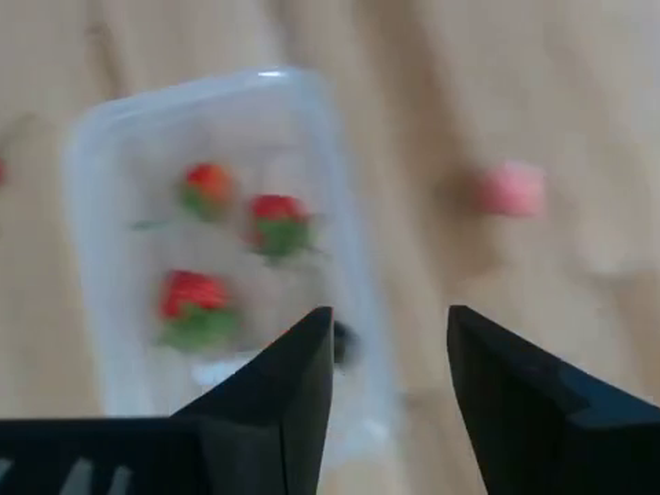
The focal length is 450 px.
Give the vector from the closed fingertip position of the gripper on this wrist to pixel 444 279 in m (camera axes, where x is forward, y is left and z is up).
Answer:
(0.136, -0.047, 0.001)

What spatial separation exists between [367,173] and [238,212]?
0.248 feet

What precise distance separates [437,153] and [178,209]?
0.15 metres

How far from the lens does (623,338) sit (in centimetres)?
23.6

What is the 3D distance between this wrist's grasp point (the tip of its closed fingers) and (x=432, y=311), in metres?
0.14

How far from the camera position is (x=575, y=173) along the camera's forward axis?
244 millimetres

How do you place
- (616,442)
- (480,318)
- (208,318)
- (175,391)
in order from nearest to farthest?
1. (616,442)
2. (480,318)
3. (208,318)
4. (175,391)

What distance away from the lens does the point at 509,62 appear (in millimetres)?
250

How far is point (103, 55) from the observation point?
267 millimetres

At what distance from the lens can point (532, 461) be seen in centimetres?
6.5

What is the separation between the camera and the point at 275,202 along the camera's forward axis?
0.729 feet

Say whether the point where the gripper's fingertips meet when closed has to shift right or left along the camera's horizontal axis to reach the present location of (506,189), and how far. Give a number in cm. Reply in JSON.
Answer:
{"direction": "right", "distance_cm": 8.0}

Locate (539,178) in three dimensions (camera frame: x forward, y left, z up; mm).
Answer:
(245, -118, 39)

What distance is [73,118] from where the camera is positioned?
26.6cm

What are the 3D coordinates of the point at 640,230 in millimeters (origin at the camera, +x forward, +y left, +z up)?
(239, -173, 10)

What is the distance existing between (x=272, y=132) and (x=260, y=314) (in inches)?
4.03

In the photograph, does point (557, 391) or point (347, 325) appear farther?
point (347, 325)

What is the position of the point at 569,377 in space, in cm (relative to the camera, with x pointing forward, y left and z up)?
(6.8, -3.8, -2.0)

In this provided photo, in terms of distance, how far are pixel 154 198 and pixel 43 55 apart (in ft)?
0.36

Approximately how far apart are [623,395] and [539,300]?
193mm

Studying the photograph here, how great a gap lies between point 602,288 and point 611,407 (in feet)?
0.70

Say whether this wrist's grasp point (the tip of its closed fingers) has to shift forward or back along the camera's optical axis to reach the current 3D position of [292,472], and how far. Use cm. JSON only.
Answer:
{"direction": "back", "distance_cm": 4.3}

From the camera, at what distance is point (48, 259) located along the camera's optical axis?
0.856 ft

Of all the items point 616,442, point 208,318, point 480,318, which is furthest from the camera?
point 208,318

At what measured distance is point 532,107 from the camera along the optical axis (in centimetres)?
24.8

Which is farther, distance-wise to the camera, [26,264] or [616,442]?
[26,264]

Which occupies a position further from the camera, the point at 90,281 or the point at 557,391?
the point at 90,281
